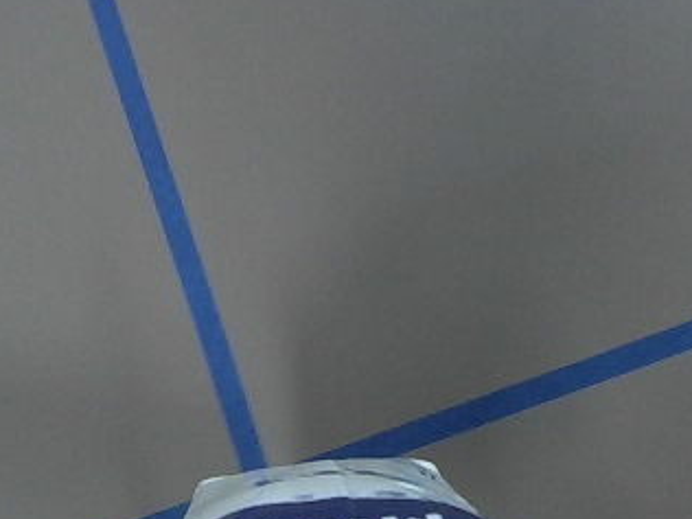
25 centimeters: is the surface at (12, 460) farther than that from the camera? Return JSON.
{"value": true}
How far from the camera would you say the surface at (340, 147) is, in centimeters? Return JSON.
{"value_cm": 39.1}
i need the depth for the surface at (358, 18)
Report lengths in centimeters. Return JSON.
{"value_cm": 39.8}
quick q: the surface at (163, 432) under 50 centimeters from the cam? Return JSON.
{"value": true}
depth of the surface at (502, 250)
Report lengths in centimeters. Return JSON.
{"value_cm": 38.8}
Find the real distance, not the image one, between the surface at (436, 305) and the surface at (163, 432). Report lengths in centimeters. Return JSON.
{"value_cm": 11.3}
